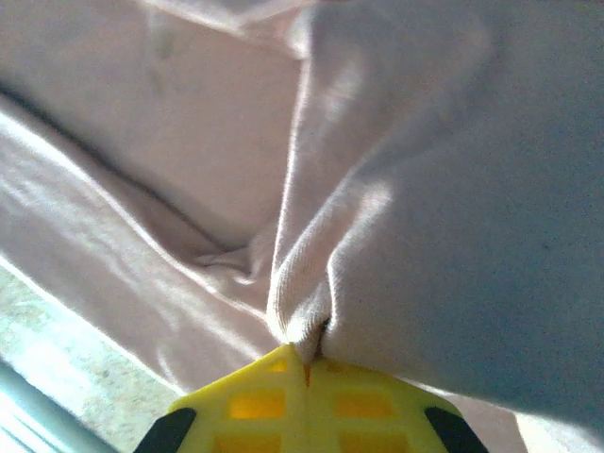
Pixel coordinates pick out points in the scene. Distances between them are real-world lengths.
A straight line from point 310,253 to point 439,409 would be 4.0 cm long.
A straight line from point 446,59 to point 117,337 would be 20.2 cm long.
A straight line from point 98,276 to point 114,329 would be 3.1 cm long.
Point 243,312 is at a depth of 16.7 cm.
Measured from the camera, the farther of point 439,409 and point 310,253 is point 310,253.
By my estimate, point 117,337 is 20.0 cm from the camera.
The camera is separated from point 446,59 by 9.9 cm.
